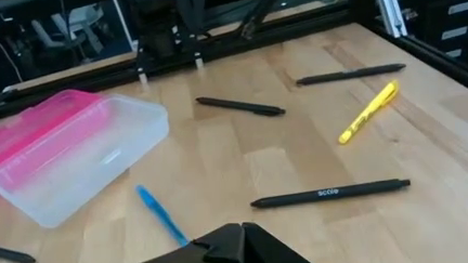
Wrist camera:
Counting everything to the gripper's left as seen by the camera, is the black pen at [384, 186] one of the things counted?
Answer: No
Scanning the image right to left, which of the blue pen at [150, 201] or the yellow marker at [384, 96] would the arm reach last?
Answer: The blue pen
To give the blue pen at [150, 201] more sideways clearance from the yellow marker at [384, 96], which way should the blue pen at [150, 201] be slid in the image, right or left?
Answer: Left
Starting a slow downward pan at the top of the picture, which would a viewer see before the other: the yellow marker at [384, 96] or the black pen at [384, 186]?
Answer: The yellow marker
